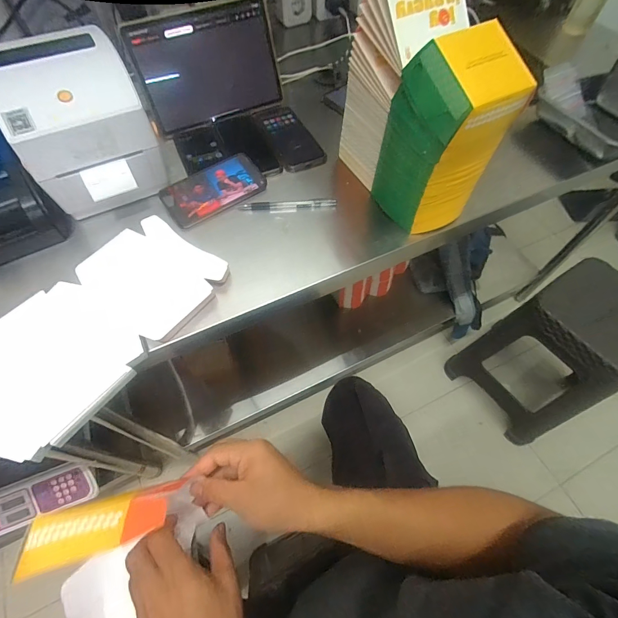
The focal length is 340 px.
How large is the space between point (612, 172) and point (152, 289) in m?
2.181

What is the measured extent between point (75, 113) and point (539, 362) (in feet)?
5.084

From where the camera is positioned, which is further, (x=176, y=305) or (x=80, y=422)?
(x=176, y=305)

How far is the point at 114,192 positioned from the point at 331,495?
491mm

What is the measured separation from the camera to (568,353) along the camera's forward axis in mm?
853

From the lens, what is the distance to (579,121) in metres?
0.618

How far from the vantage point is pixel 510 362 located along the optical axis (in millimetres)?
1422

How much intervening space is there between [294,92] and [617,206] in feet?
2.983

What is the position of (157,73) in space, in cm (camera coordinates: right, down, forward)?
(-25.5, -39.6, 58.5)

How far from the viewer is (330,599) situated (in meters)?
0.327

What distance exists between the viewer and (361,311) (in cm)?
137.5

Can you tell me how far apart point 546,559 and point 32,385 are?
0.529m

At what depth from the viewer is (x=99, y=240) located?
0.560 m

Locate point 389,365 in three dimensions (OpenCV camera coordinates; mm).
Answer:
(311, 219, 1326)

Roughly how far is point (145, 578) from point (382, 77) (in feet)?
2.011

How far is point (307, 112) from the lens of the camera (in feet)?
2.366

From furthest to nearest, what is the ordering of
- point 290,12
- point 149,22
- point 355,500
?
point 290,12, point 149,22, point 355,500

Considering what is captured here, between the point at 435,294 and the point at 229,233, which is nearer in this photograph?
the point at 229,233

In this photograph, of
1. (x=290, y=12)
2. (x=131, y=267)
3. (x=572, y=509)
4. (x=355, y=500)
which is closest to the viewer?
(x=355, y=500)

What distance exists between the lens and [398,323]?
4.318 feet

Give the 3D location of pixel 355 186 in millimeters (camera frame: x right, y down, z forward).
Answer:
(82, -213, 603)

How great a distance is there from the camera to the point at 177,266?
47.6cm

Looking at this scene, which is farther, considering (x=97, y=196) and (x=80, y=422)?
(x=97, y=196)
